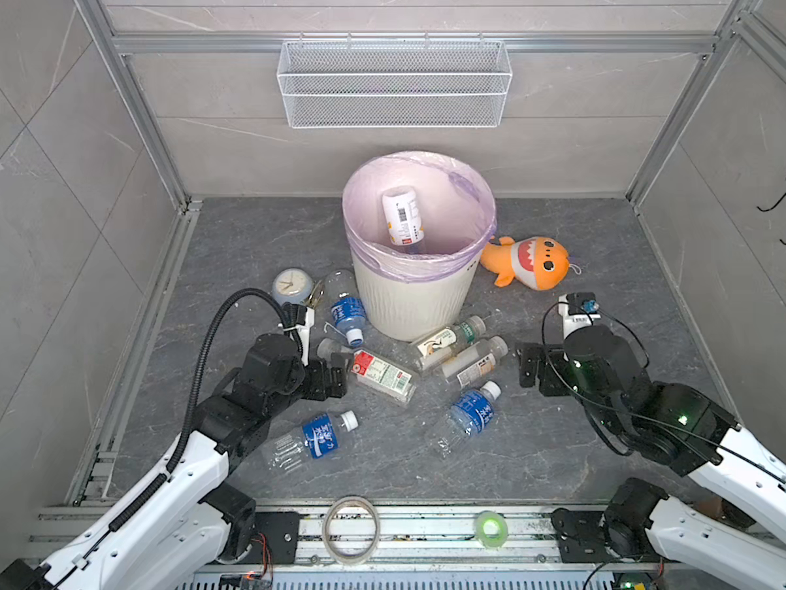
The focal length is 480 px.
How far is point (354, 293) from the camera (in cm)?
95.0
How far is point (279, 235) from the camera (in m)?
1.151
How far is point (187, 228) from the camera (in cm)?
119.8
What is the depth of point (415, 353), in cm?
89.7
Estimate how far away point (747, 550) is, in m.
0.553
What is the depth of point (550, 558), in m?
0.746
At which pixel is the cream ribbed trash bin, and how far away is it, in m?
(421, 311), 0.861 m
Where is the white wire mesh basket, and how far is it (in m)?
(317, 94), 1.013 m
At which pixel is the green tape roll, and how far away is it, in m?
(492, 528), 0.762 m
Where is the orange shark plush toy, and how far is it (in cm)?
(539, 263), 99.3 cm
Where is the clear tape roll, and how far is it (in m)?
(350, 527), 0.778 m
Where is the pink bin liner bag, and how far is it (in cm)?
(457, 207), 90.2 cm
